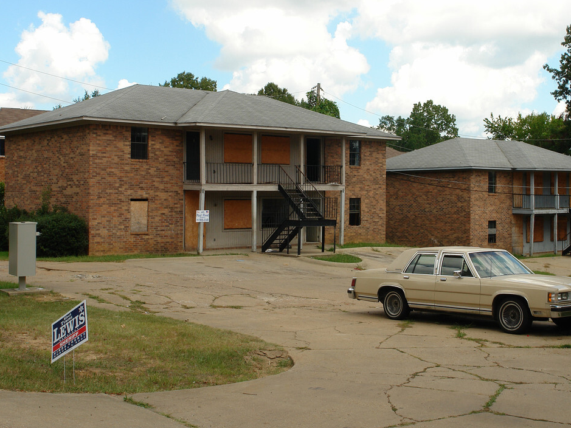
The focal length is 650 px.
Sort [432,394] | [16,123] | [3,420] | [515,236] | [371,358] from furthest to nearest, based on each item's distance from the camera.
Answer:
[515,236] > [16,123] > [371,358] > [432,394] > [3,420]

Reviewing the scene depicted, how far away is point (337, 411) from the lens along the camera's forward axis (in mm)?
6875

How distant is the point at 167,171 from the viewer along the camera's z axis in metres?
28.1

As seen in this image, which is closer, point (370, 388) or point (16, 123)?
point (370, 388)

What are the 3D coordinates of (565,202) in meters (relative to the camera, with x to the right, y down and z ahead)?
(18.52, -0.74, 42.04)

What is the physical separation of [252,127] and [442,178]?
15668 mm

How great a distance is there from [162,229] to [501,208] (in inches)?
854

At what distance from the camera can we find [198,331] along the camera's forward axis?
1110cm

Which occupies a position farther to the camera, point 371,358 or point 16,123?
point 16,123

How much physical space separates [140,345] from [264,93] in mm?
59724

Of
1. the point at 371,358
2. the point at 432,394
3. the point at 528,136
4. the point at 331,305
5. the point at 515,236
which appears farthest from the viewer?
the point at 528,136

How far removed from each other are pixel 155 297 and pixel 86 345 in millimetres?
6404

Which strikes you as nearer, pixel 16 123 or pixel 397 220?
pixel 16 123

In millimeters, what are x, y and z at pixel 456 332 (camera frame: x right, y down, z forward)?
(3165, 2195, 11847)

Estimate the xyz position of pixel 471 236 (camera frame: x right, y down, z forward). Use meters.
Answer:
(10.88, 1.30, 37.38)

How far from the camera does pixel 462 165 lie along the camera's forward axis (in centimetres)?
3781

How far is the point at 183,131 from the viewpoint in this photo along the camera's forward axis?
28.5 meters

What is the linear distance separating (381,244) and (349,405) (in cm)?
2816

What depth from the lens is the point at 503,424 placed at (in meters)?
6.33

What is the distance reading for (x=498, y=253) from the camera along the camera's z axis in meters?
12.9

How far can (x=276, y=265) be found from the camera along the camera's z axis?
82.3 feet

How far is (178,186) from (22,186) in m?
7.62

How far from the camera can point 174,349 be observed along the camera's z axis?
9.60 meters
